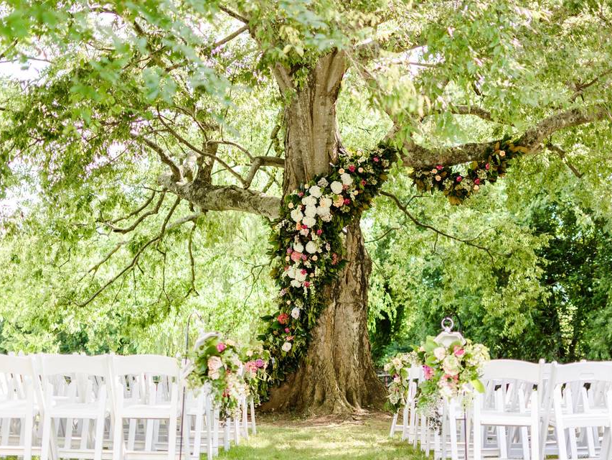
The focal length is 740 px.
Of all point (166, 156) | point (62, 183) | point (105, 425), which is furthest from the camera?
point (166, 156)

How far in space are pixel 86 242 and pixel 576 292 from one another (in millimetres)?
13158

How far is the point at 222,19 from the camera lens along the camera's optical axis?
9.28 metres

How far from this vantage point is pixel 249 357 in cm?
683

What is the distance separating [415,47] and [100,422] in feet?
17.3

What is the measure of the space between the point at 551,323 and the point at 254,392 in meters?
14.9

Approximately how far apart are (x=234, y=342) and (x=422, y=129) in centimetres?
223

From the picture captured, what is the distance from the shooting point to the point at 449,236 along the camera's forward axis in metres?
12.4

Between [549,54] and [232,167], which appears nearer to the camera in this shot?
[549,54]

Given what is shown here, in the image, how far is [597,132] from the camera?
10182mm

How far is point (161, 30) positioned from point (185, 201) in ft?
24.6

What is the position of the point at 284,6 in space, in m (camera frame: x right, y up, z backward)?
(-0.11, 1.17, -3.88)

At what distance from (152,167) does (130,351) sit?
1608cm

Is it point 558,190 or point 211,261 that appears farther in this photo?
point 211,261

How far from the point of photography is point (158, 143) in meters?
12.2

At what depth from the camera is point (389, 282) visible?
16763 millimetres

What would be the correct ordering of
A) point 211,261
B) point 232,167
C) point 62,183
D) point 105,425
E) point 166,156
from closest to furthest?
1. point 105,425
2. point 62,183
3. point 166,156
4. point 232,167
5. point 211,261

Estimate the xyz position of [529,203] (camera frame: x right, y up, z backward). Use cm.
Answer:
(588, 69, -1948)

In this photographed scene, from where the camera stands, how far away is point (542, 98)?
615cm

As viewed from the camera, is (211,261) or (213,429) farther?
(211,261)

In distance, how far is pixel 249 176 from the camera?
34.6ft

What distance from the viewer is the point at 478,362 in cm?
482

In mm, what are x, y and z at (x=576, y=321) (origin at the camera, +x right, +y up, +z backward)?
(7523, -2544, -20614)
